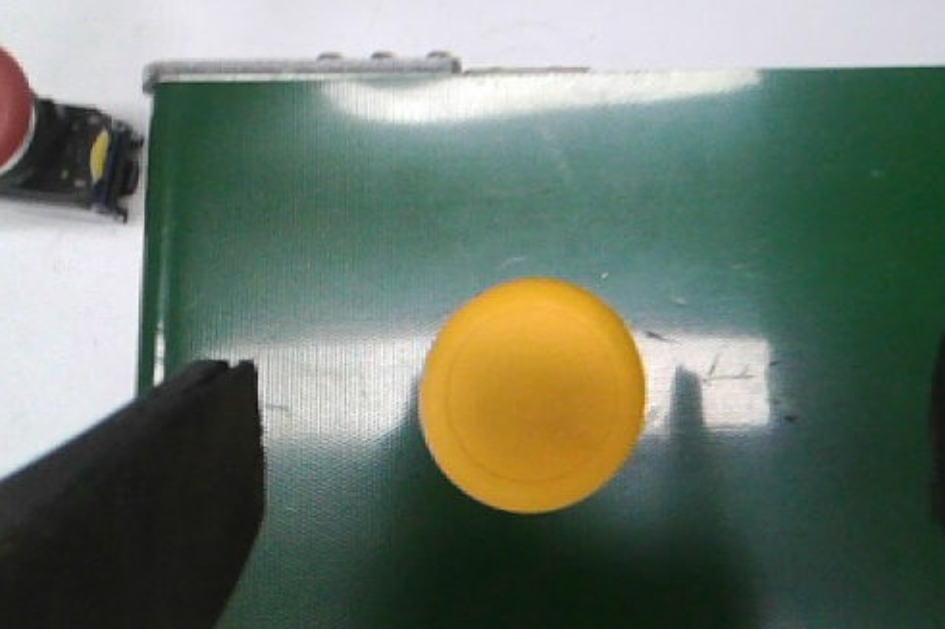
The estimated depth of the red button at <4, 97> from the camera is 22.9 cm.
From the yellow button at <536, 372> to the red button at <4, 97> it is 16.1 cm.
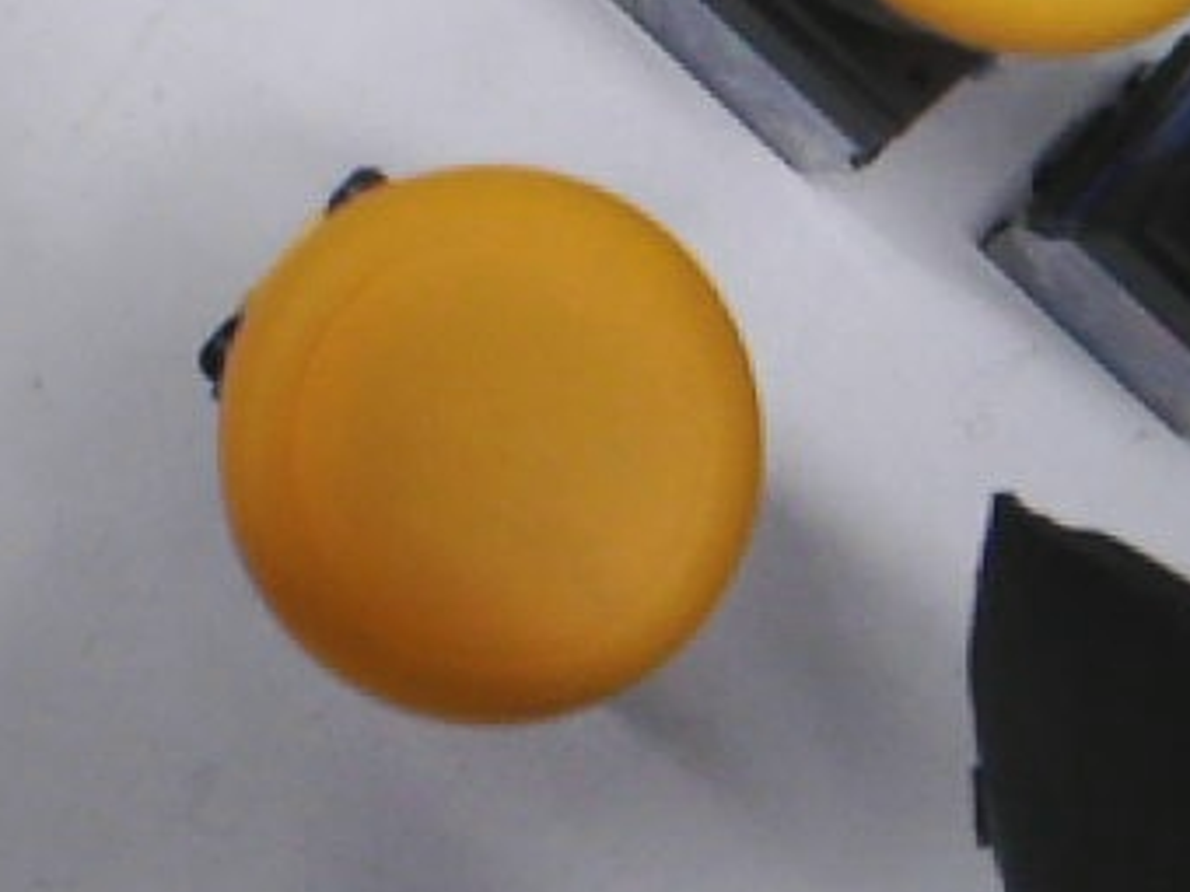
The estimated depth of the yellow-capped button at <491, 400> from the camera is 11.9 cm.
